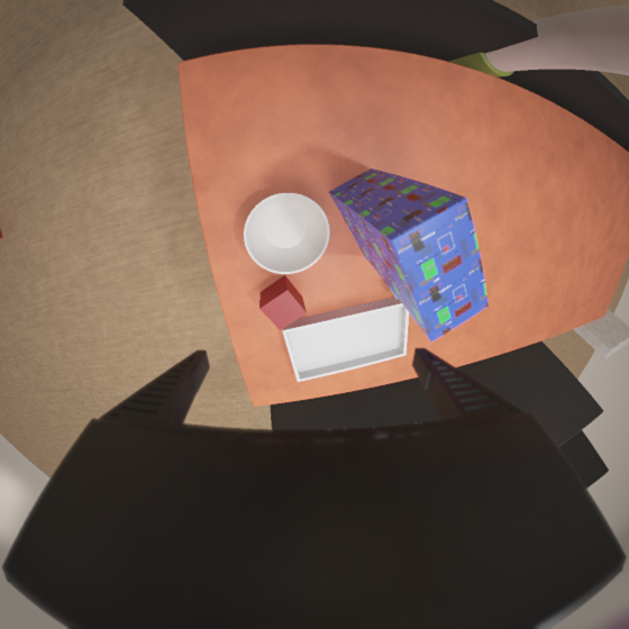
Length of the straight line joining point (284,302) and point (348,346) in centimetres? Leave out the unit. 18.4
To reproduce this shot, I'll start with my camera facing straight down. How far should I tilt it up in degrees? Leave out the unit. 35
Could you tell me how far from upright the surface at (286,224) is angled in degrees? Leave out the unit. 90
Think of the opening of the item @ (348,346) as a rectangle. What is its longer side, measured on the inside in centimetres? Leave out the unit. 21.1
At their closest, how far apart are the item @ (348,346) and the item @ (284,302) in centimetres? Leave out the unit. 2.0
